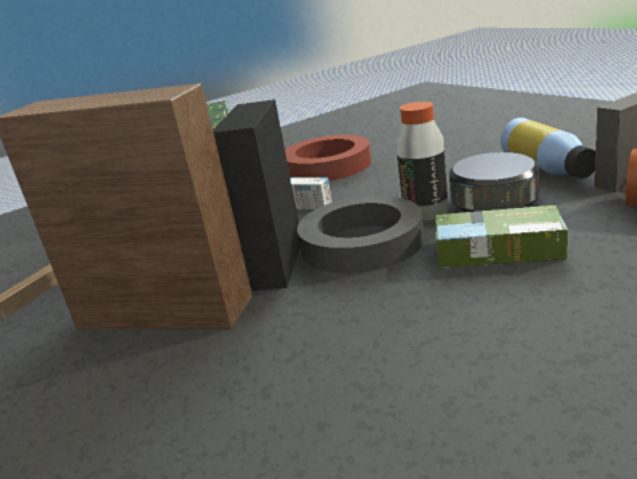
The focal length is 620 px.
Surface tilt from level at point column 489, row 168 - 0 deg
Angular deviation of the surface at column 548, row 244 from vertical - 0 deg
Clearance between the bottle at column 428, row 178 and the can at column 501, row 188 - 0.5 cm
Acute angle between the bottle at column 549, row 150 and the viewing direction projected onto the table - 12 deg
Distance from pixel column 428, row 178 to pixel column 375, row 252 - 10.8 cm
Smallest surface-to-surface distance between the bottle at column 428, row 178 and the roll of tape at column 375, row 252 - 0.6 cm
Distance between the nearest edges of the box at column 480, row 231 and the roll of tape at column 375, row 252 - 1.3 cm
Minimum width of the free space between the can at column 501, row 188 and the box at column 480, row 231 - 4.5 cm
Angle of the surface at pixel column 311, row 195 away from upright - 0 deg
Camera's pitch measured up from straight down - 66 deg
